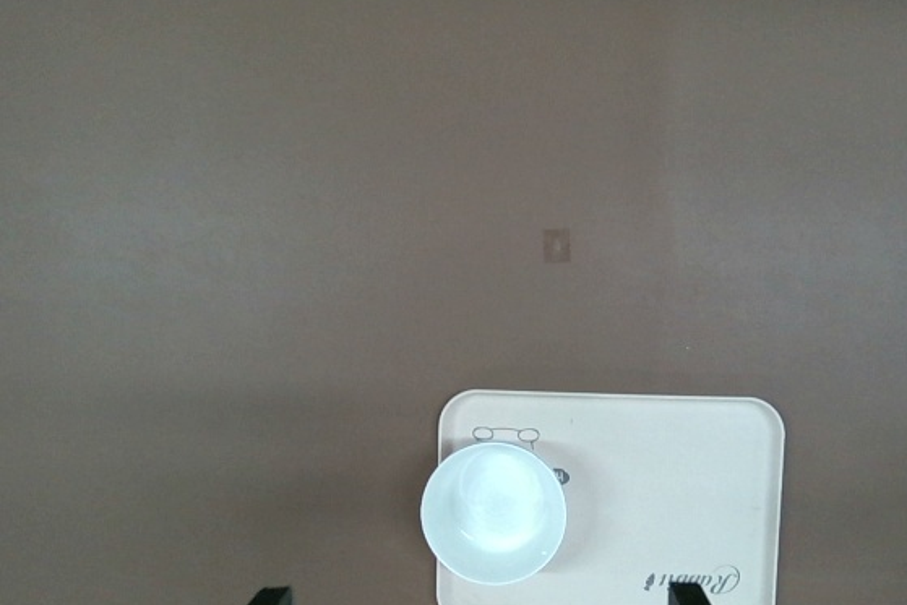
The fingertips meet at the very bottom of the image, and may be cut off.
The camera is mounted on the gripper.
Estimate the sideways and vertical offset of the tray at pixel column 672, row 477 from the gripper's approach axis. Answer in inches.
right: 5.6 / down: 3.1
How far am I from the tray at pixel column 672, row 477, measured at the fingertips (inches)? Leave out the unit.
16.8
